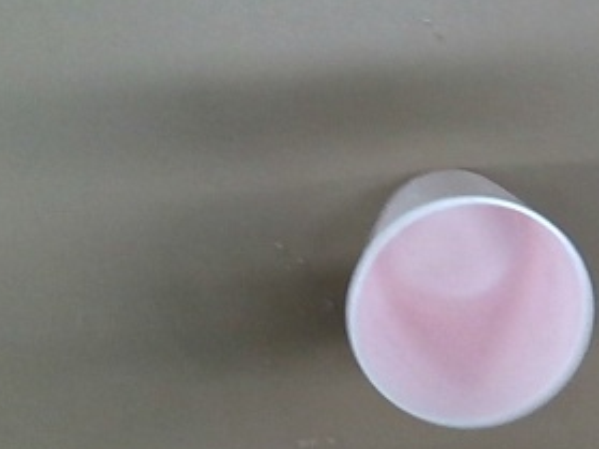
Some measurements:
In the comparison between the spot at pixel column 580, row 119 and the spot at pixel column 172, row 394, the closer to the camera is the spot at pixel column 580, row 119.
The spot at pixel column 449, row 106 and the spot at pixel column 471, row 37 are 2.8 cm apart.
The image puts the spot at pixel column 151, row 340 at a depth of 35.9 cm.
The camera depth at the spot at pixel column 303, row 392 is 36.1 cm.
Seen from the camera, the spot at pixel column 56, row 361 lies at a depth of 36.4 cm.
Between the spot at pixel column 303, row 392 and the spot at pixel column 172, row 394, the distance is 5.5 cm.
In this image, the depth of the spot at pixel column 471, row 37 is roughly 31.1 cm.
